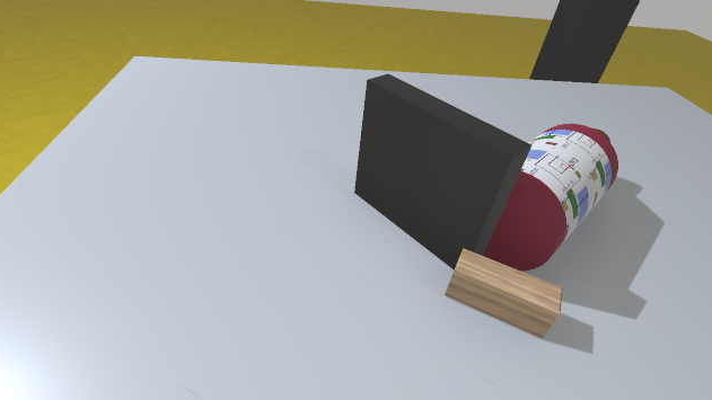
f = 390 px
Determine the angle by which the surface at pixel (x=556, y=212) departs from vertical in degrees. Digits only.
44
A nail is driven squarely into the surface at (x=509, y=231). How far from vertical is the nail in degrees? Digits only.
90
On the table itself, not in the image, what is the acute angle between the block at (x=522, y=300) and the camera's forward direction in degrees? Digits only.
67
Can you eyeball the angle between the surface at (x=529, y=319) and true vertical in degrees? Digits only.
0
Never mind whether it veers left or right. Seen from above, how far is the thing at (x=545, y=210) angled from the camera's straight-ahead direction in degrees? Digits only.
41
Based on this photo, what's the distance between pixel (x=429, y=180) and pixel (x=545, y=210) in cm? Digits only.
7
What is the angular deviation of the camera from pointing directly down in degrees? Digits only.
50
